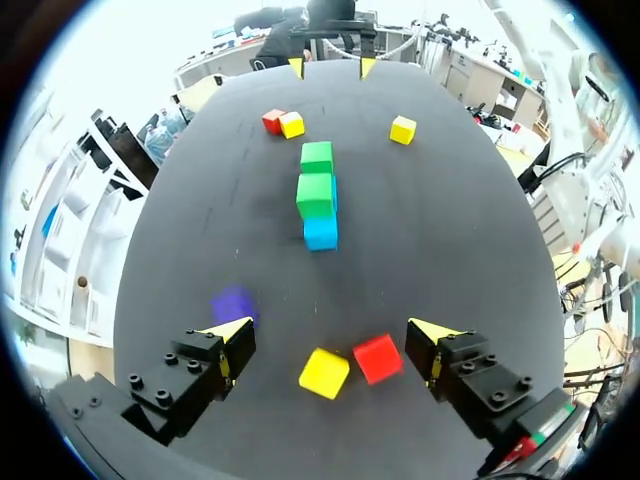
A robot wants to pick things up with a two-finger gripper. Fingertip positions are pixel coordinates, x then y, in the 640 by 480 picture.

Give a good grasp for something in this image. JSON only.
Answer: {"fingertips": [[291, 216], [347, 213]]}

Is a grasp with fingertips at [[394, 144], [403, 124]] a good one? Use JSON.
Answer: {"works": true}

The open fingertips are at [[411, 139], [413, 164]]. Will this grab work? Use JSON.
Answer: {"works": false, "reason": "finger_hits_object"}

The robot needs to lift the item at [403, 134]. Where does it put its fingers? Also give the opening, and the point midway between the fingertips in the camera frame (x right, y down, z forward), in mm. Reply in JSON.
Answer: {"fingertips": [[387, 128], [418, 141]], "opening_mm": 54, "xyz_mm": [114, -172, 283]}

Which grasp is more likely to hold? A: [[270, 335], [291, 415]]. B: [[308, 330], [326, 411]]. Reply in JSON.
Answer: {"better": "B", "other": "misses"}

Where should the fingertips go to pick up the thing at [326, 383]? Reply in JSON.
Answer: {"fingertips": [[298, 357], [354, 382]]}

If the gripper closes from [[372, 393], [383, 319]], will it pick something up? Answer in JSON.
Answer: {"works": true}

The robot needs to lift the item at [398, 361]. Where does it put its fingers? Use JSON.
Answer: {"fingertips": [[359, 332], [390, 379]]}

